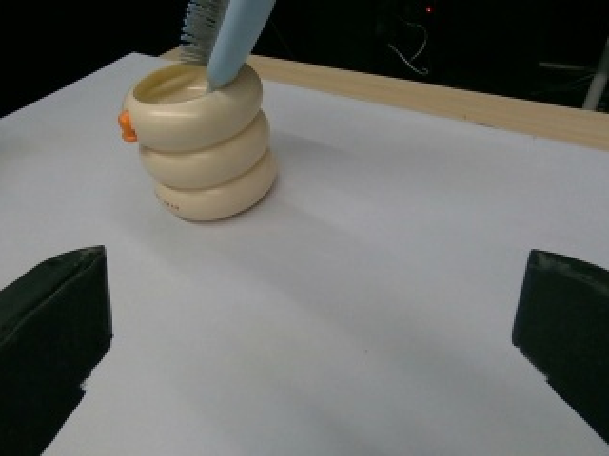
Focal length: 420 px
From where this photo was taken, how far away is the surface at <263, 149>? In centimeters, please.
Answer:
30.8 cm
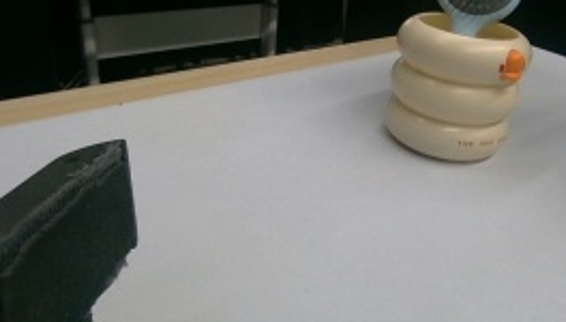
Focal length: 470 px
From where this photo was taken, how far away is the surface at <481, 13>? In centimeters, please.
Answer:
35.3 cm
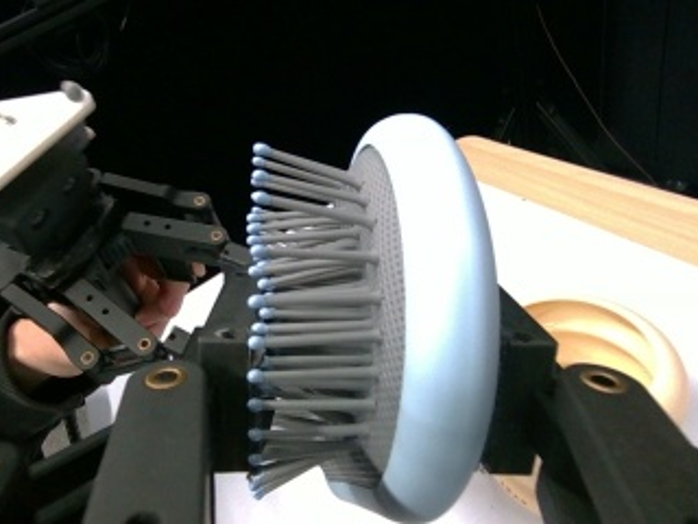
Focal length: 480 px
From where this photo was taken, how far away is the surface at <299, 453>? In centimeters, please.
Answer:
7.8 cm
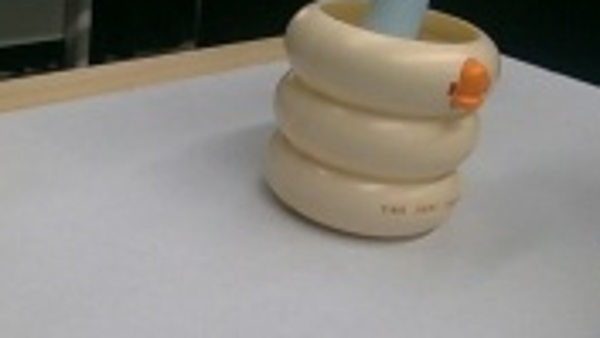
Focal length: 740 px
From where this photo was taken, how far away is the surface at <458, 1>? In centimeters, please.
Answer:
93.9 cm
